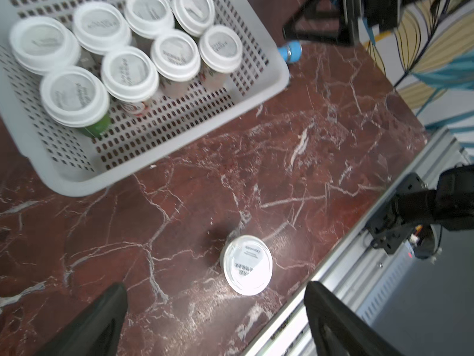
> Could you tell me how far to the left or right the basket at 78,163 is from the fingers (cm)?
left: 17.6
> How far in the gripper's pointing direction does the basket at 78,163 lie beyond the fingertips (cm)? Leave out the unit.
17.4
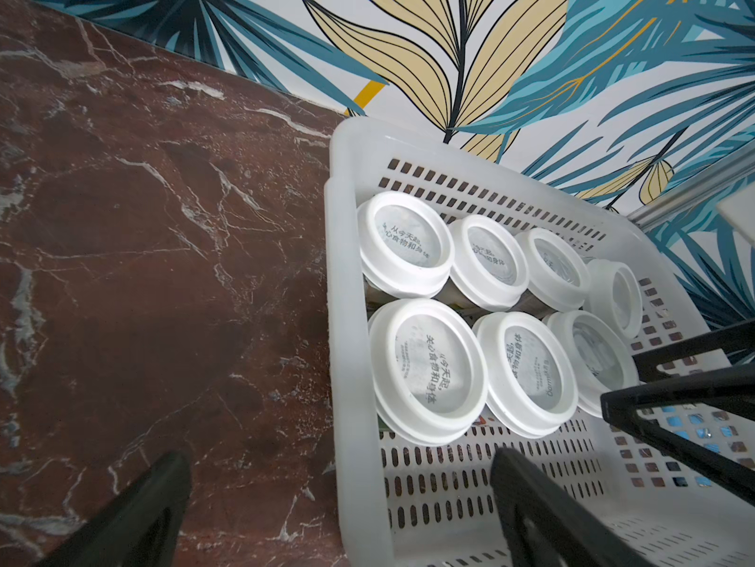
> Could you tell me how far to the left or right the white perforated plastic basket at 414,494 is from the fingers (cm)?
right: 4.9
> How far in the gripper's pointing direction does the white perforated plastic basket at 414,494 lie beyond the fingertips (cm)? Leave out the unit.
6.5
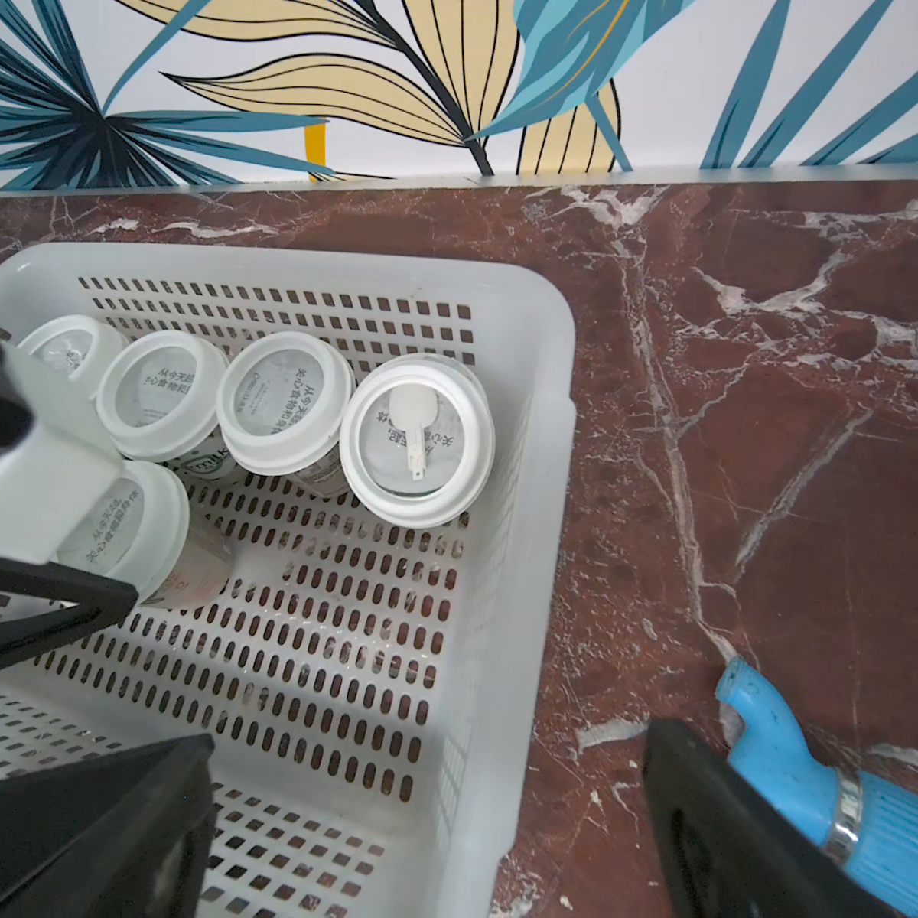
> Could you tell me how far to the left or right the yogurt jar at 290,380 is from the fingers (cm)?
left: 7.4
> How far in the gripper's pointing direction does the yogurt jar at 290,380 lie beyond the fingertips (cm)? Leave out the unit.
19.3
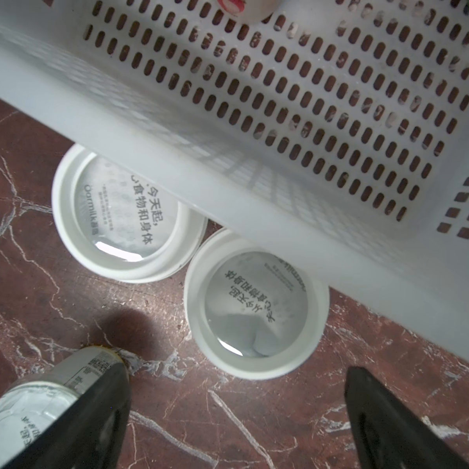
> Could you tell me how far to the left or right the yogurt jar at 128,230 is from the fingers (cm)?
left: 5.4
> How far in the gripper's pointing direction does the yogurt jar at 128,230 lie beyond the fingertips (cm)? Leave out the unit.
5.4
